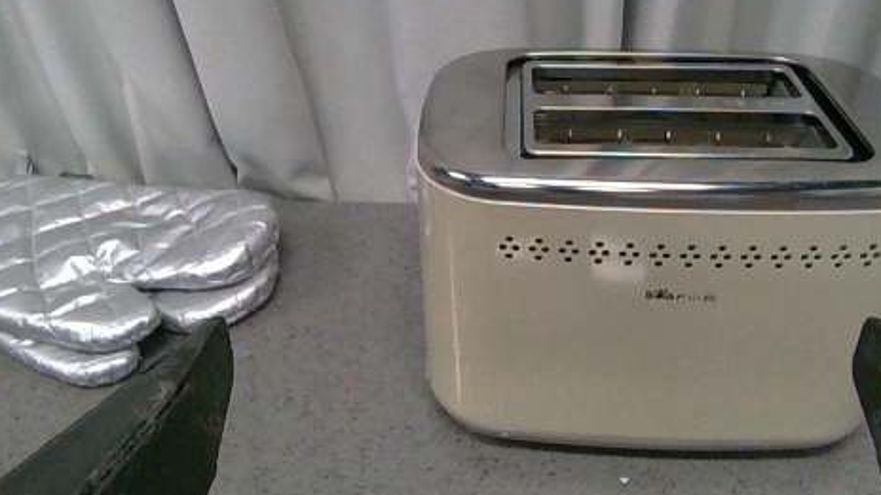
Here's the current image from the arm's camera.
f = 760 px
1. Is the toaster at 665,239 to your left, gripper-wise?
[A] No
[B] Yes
[A]
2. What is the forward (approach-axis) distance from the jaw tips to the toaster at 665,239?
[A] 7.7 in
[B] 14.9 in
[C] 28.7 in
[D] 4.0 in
[A]
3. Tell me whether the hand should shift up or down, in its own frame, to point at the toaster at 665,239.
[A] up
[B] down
[B]
